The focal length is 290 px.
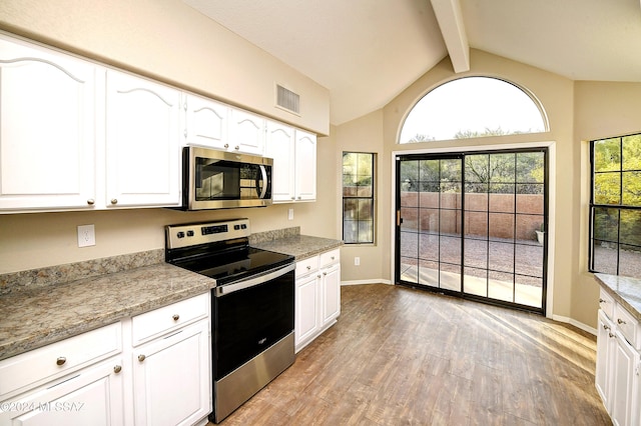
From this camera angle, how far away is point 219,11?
6.60 ft

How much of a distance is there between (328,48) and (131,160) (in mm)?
2022

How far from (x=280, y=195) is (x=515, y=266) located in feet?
10.4

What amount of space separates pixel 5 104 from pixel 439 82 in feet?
14.5

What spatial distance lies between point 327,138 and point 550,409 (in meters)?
3.72

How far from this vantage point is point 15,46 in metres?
1.27

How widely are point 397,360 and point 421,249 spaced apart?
7.06 ft

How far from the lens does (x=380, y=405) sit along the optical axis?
80.0 inches

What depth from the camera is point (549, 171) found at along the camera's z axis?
340cm

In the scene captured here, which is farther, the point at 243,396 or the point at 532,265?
the point at 532,265

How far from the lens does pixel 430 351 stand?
273cm

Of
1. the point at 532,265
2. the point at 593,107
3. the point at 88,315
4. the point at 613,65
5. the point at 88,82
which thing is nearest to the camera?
the point at 88,315

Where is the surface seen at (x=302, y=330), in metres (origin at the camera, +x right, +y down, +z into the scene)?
(-0.16, 1.10, 2.66)

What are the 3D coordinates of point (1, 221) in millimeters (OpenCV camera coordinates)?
(-1645, 44, 1474)

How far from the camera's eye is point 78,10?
142 cm

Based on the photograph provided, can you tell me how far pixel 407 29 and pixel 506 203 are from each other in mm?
2451

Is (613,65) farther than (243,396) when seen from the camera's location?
Yes

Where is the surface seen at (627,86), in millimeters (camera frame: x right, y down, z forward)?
(2860, -1181, 2662)

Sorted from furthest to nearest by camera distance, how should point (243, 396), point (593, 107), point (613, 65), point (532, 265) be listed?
point (532, 265)
point (593, 107)
point (613, 65)
point (243, 396)

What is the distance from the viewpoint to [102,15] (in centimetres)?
150

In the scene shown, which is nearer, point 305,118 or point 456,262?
point 305,118

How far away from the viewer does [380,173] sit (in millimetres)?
4602

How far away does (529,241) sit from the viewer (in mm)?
3605
